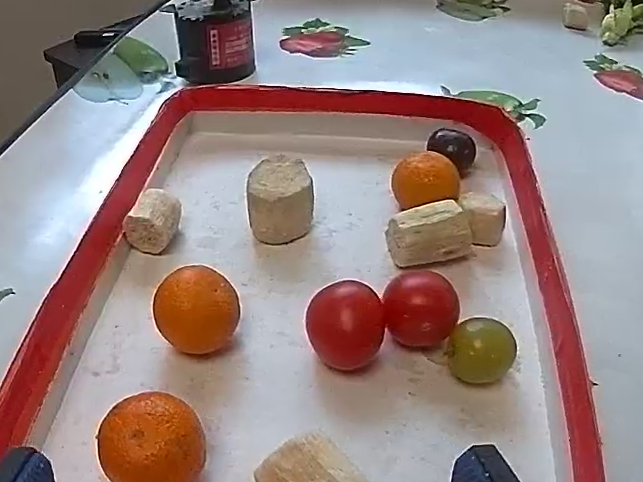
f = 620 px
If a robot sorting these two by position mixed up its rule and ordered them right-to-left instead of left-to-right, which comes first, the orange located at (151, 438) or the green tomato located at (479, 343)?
the green tomato
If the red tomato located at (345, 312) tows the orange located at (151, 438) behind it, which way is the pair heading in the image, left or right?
right
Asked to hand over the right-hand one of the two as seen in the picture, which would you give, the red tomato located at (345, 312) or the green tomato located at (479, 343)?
the green tomato
